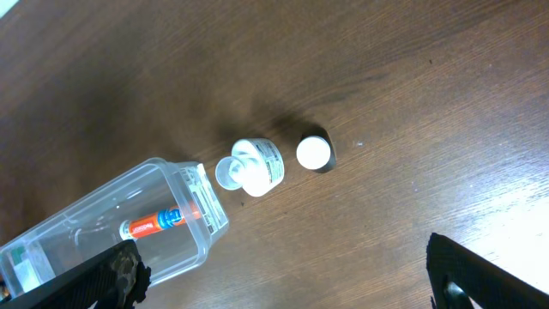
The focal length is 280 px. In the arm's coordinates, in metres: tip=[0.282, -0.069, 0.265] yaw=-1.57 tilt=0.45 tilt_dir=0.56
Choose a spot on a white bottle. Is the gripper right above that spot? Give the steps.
White bottle: at (250, 171)
Spot straight below the gripper: (324, 171)
Offset right in the picture ~ -0.065 m
Offset up in the picture ~ 0.009 m
Picture right, in the arm's axes = (cos(yaw), sin(yaw)) = (cos(-1.57), sin(-1.57)) = (0.001, -1.000)
Picture up, in the arm's axes = (-sin(yaw), cos(yaw)) = (1.000, 0.001)
Move = offset right * picture right + offset up * picture up = -0.065 * (0.001, -1.000) + 0.009 * (1.000, 0.001) = (0.009, 0.065) m
Goal = tip + move = (0.282, -0.069) + (0.009, 0.065) = (0.291, -0.004) m
Length of the move = sqrt(0.009**2 + 0.065**2) = 0.066 m
Lined up (within 0.02 m)? 0.066 >= 0.02, so no
